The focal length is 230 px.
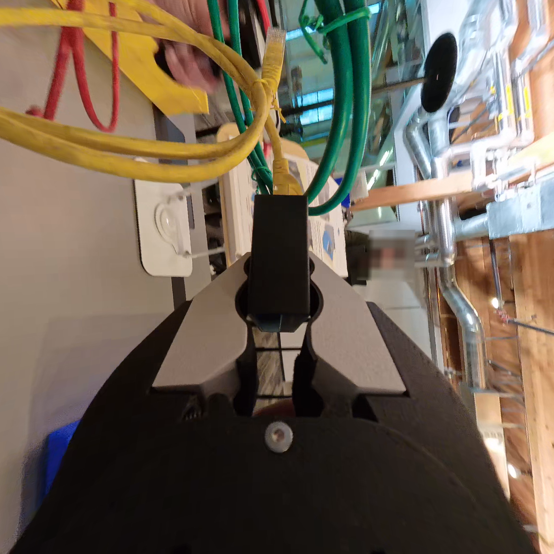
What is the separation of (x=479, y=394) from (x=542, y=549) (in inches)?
63.95

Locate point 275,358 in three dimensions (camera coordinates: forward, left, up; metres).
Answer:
(4.460, 0.036, -1.570)

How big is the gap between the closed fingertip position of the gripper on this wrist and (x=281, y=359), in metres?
4.883

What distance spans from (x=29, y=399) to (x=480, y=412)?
3.874m

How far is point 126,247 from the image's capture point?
0.396 m

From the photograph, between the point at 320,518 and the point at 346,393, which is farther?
the point at 346,393

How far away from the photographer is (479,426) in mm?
2701

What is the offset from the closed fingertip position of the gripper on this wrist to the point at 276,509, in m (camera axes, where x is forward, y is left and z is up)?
(-0.112, 0.001, -0.055)

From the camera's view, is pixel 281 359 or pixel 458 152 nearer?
pixel 458 152

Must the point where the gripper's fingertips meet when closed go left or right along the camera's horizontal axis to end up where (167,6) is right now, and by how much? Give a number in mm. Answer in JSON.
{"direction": "left", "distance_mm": 100}

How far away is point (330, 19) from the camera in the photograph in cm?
8.8

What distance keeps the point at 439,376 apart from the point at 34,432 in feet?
1.262

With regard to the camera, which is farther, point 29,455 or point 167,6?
point 29,455

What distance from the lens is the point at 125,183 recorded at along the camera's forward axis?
40.8 centimetres

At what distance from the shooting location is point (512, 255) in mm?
2533

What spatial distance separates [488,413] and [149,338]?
3934mm

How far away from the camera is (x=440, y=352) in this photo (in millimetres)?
3988

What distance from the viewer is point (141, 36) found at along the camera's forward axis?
36.1 cm

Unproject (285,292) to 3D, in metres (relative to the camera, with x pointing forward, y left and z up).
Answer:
(0.091, -0.003, -0.006)

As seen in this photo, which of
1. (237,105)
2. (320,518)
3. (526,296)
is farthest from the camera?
(526,296)

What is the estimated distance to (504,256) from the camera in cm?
310.0

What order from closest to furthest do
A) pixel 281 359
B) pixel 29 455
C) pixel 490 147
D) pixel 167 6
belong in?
pixel 167 6 < pixel 29 455 < pixel 490 147 < pixel 281 359

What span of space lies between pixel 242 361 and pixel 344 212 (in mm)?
1790

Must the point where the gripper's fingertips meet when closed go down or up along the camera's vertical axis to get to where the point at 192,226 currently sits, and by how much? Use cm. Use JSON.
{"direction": "up", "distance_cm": 12.0}

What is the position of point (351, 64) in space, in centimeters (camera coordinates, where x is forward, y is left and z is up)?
(8.9, -2.8, 8.1)

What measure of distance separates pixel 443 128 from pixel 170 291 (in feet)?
12.776
